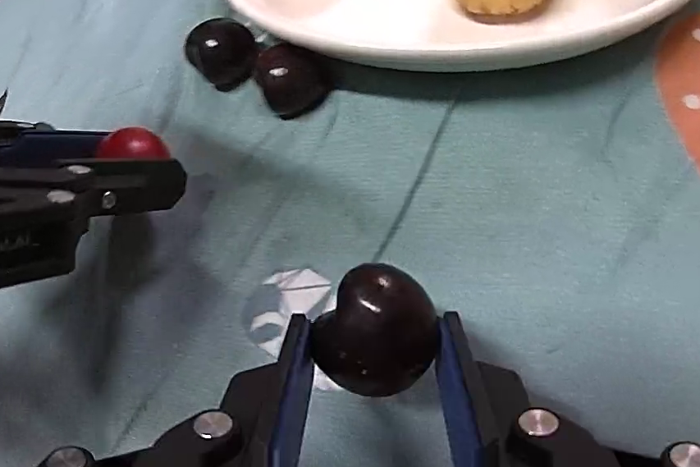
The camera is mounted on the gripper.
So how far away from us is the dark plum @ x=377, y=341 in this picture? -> From the viewpoint of this photo, the dark plum @ x=377, y=341 is 10.7cm away.
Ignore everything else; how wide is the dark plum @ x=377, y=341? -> The dark plum @ x=377, y=341 has a width of 2.5cm.
